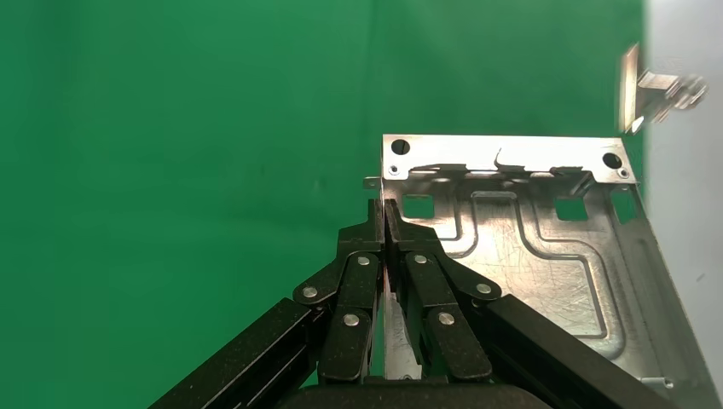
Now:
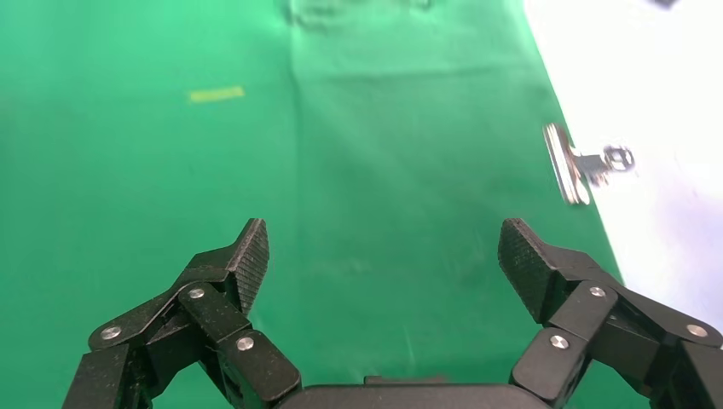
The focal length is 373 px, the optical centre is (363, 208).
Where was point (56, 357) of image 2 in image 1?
[139, 187]
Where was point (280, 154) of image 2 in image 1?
[343, 32]
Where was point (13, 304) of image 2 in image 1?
[99, 137]
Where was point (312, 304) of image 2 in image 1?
[358, 178]
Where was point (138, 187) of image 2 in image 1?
[205, 44]
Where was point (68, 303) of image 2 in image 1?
[146, 144]
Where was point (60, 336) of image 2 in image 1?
[140, 170]
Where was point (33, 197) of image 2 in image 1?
[107, 39]
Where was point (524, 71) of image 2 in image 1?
out of view
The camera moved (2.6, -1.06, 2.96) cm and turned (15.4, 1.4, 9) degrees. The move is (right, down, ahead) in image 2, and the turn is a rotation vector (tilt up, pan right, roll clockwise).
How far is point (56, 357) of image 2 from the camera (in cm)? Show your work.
In image 1: (139, 187)
Lens distortion: small
Corrected for the turn = (139, 187) rotated by (-15.4, -1.4, -9) degrees = (126, 327)
Parallax in x = 126 − 56 = 70 px
Pixels from centre = 126 − 363 = -237 px
Depth = (focal length × move right − pixels from centre × move ahead) / parallax = (373 × 2.6 − (-237) × 2.96) / 70 = (969.8 − (-701.52)) / 70 = 1671.32 / 70 = 23.9 cm
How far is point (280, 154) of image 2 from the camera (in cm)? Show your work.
In image 1: (343, 32)
Lens distortion: small
Corrected for the turn = (343, 32) rotated by (-15.4, -1.4, -9) degrees = (318, 148)
Parallax in x = 318 − 280 = 38 px
Pixels from centre = 318 − 363 = -45 px
Depth = (focal length × move right − pixels from centre × move ahead) / parallax = (373 × 2.6 − (-45) × 2.96) / 38 = (969.8 − (-133.2)) / 38 = 1103 / 38 = 29.0 cm
